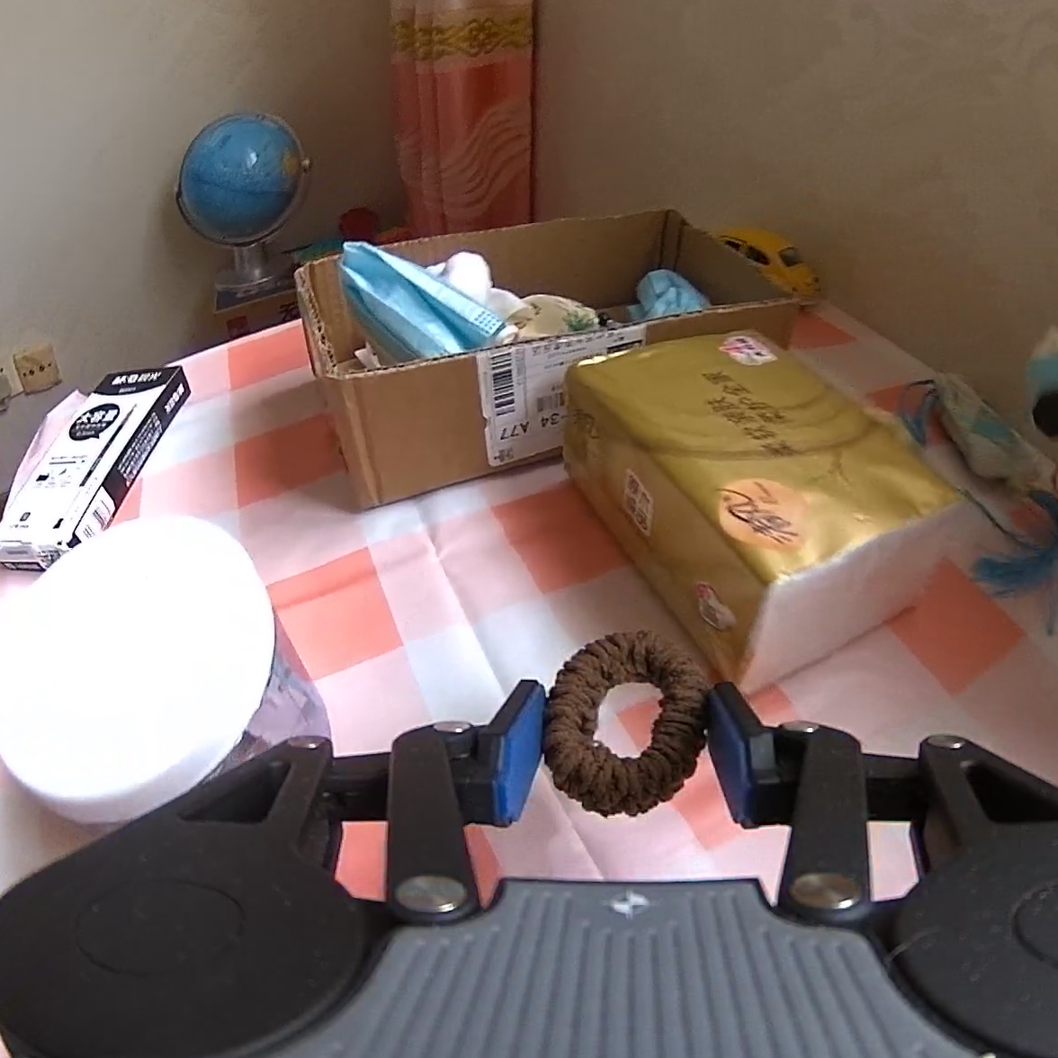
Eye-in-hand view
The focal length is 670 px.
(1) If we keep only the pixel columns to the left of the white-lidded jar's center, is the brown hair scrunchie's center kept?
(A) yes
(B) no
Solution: (B)
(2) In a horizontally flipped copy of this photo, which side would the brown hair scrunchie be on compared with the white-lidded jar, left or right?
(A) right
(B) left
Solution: (B)
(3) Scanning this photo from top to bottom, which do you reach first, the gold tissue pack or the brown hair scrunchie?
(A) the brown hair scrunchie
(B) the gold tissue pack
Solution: (B)
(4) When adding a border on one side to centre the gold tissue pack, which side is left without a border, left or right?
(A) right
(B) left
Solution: (B)
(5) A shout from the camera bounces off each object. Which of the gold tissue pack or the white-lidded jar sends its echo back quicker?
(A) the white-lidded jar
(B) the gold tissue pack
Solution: (A)
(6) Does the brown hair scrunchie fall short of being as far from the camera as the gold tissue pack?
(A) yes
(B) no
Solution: (A)
